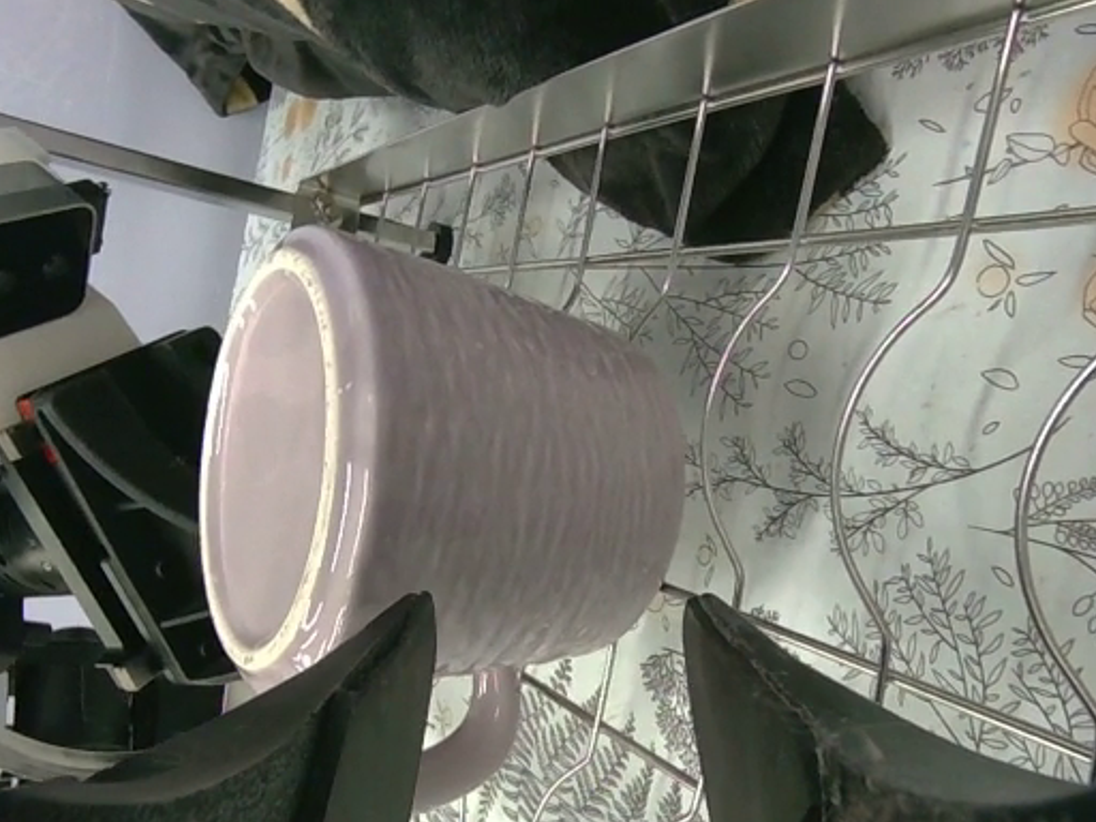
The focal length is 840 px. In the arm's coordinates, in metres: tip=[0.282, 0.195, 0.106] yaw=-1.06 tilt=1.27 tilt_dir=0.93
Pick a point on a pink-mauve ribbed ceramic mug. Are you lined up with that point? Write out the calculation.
Pink-mauve ribbed ceramic mug: pixel (420, 431)
Spot straight below the gripper: (876, 624)
Offset right in the image ≈ -0.012 m
Offset up in the image ≈ 0.032 m
Image right, in the arm's axes = (cos(yaw), sin(yaw)) = (cos(-1.06), sin(-1.06)) = (0.489, -0.872)
Image up, in the arm's axes = (-sin(yaw), cos(yaw)) = (0.872, 0.489)
Move = offset right × image right + offset up × image up = -0.012 × (0.489, -0.872) + 0.032 × (0.872, 0.489) = (0.022, 0.026) m
Goal = tip + move = (0.282, 0.195) + (0.022, 0.026) = (0.304, 0.221) m
Length of the move = √(0.022² + 0.026²) = 0.034 m
Lined up (within 0.02 m)? 0.034 ≥ 0.02, so no
